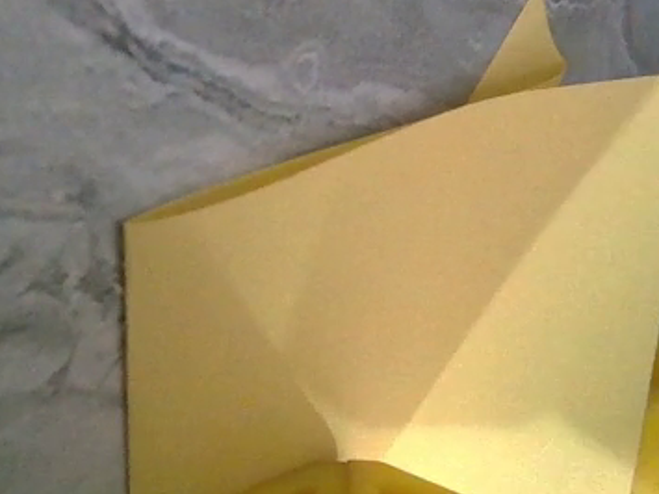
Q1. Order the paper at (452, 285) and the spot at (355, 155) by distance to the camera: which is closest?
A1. The spot at (355, 155) is closer.

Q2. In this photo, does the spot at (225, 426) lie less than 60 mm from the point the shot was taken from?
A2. no

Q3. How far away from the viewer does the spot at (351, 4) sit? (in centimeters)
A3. Maybe 6.4 cm.

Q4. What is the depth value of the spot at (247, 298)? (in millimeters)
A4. Roughly 67 mm.

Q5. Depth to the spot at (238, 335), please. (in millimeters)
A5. Approximately 68 mm.

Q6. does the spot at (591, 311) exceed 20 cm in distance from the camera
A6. no

